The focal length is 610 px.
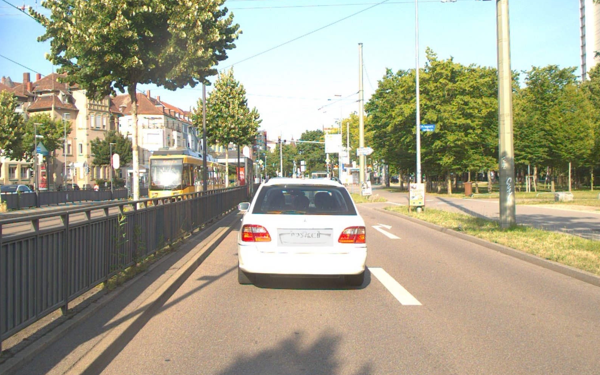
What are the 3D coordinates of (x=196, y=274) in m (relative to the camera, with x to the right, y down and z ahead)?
(-1.62, 1.30, 9.58)

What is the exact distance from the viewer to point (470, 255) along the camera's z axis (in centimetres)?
1216

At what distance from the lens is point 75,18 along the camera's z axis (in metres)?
10.3

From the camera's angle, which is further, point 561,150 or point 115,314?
point 561,150

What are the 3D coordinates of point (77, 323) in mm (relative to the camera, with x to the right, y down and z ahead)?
(-2060, 1200, 5641)

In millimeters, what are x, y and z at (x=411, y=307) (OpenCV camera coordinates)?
(1321, 1356, 7305)

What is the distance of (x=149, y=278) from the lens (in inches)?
330

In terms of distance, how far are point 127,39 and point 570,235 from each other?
10.0m

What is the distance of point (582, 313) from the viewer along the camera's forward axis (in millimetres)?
7121

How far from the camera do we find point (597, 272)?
31.0 ft

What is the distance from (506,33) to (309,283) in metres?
11.0

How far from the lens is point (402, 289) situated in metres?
8.45

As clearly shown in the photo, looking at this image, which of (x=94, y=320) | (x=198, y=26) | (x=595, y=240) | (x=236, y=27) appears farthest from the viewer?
(x=595, y=240)

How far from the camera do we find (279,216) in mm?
7582

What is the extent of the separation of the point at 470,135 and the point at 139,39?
3359 cm

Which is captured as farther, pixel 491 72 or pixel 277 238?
pixel 491 72

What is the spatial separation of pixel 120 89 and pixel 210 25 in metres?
2.29

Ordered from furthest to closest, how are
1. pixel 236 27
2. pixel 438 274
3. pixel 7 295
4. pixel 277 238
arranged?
pixel 236 27
pixel 438 274
pixel 277 238
pixel 7 295

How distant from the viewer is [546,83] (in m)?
47.4

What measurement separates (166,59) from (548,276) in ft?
23.9

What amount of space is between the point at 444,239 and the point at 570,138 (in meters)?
33.6

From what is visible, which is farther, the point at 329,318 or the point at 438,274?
the point at 438,274

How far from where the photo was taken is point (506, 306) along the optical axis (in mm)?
7465
